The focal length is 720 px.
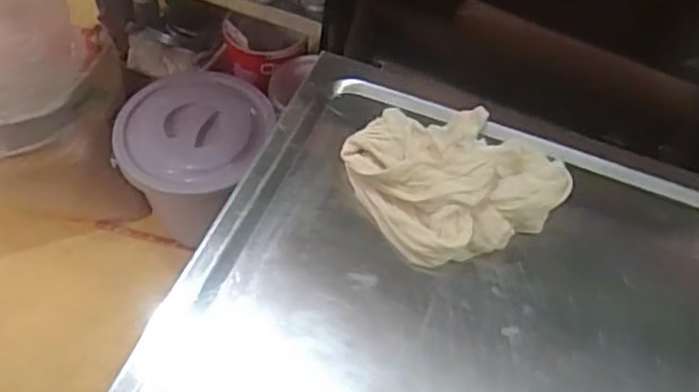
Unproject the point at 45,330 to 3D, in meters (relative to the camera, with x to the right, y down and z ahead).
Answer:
(-0.670, 0.297, 1.587)

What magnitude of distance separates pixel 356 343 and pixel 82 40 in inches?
48.99

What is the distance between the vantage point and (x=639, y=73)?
1146mm

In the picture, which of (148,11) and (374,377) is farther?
(148,11)

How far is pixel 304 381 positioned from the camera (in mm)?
702

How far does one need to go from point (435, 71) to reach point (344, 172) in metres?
0.511

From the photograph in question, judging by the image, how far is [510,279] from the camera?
77.0cm

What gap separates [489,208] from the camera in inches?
30.26

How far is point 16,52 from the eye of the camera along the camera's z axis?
59.00 inches

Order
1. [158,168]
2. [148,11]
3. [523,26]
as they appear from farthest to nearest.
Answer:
[148,11] → [158,168] → [523,26]

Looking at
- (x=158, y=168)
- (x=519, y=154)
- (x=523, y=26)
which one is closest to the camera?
(x=519, y=154)

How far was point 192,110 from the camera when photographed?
1618 mm

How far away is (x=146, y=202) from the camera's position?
1.777 m

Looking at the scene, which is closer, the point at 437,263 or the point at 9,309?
the point at 437,263

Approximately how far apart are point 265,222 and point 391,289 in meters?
0.159

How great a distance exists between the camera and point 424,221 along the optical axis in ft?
2.532

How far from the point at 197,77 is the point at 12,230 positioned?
0.603 m

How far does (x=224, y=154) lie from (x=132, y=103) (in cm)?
27.3

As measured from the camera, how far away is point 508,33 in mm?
1200

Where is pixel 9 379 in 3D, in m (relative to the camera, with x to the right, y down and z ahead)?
(-0.724, 0.392, 1.535)

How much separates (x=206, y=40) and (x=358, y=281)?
137.0 cm

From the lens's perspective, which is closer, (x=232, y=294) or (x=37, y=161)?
(x=232, y=294)

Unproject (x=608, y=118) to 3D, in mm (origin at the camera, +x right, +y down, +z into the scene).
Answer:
(439, -131, 1222)
